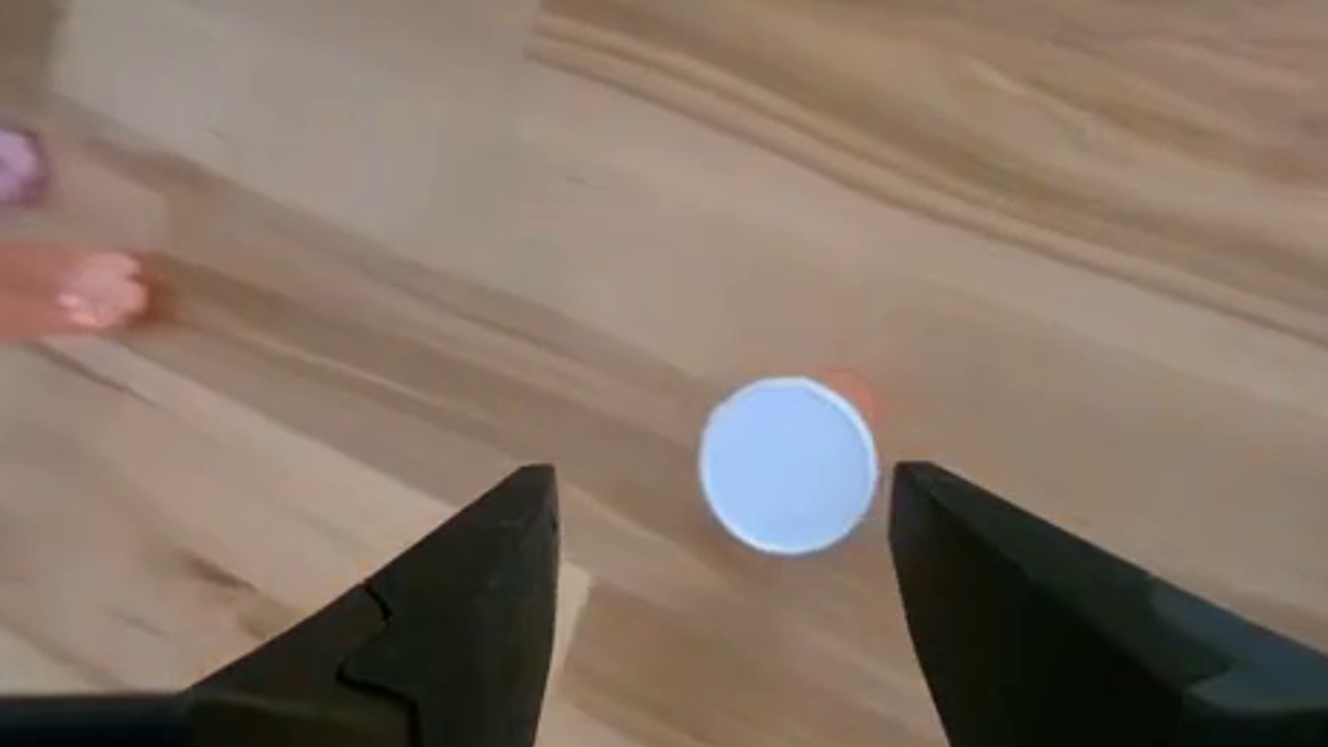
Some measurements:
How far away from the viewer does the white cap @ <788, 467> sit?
13.8 cm

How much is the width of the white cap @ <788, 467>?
2.6 cm

